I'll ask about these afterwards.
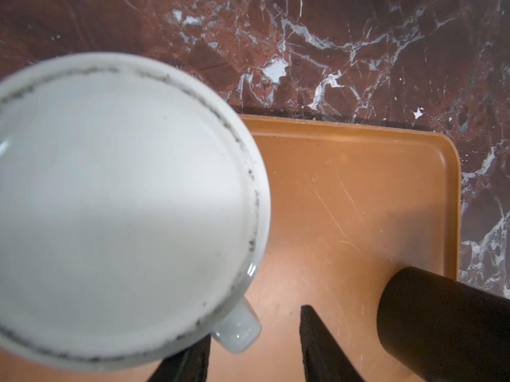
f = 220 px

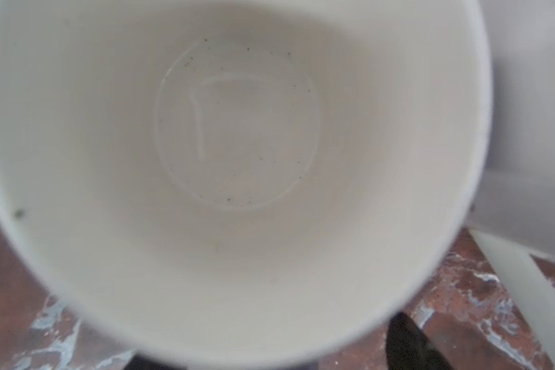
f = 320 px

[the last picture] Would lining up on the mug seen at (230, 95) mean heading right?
no

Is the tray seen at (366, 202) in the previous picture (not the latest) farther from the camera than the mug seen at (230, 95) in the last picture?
yes

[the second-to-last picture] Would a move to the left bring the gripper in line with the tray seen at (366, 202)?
no

